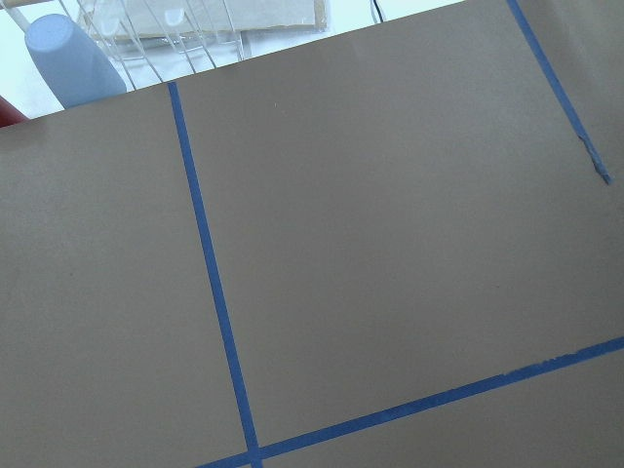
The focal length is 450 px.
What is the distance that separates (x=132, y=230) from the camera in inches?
18.26

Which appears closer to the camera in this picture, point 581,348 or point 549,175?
point 581,348

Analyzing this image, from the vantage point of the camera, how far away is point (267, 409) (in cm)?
40.9

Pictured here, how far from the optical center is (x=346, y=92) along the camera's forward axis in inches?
19.62

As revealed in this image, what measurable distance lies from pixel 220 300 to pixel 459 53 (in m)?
0.374

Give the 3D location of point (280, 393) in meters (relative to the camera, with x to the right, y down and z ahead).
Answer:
(-0.029, 0.143, 0.413)

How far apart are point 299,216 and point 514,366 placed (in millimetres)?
244

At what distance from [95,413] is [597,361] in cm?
45.9

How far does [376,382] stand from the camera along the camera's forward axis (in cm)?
41.1

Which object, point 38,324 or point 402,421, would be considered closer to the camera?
point 402,421

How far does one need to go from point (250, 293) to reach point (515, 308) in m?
0.251

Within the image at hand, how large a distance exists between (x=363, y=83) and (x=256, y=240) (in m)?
0.211

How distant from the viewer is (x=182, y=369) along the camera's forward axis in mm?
422

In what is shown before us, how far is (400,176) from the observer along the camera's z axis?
0.467m

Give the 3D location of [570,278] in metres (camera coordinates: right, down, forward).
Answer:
(0.245, 0.040, 0.429)

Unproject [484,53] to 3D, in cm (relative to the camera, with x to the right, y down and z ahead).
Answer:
(19.1, -20.4, 50.4)

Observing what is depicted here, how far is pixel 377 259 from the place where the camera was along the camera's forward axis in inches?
17.46

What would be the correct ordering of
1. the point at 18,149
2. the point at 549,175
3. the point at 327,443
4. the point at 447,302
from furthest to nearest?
the point at 18,149
the point at 549,175
the point at 447,302
the point at 327,443

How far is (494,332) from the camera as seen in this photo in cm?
41.9

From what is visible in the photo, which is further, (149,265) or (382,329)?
(149,265)

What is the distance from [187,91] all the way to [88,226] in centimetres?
18.2

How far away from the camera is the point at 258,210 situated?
464 millimetres

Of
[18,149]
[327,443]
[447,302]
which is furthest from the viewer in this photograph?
[18,149]
